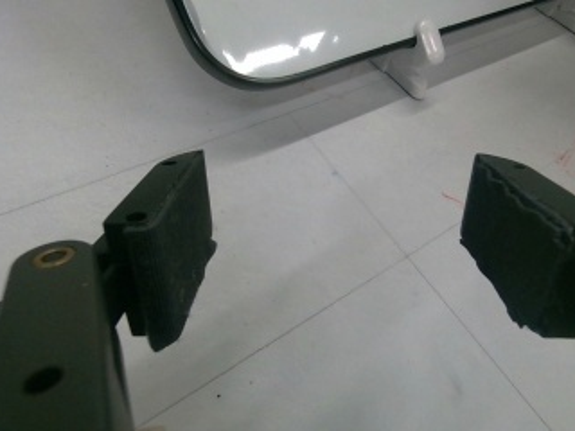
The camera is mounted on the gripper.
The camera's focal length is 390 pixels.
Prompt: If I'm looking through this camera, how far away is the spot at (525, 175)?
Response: Approximately 8.9 centimetres.

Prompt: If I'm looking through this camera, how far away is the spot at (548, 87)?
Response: Approximately 23.6 centimetres.

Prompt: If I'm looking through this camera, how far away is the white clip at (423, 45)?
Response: Approximately 18.9 centimetres.

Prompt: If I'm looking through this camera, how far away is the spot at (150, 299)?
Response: Approximately 8.1 centimetres.

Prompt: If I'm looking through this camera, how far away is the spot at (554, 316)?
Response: Approximately 7.6 centimetres.

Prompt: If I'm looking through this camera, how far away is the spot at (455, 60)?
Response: Approximately 23.9 centimetres.

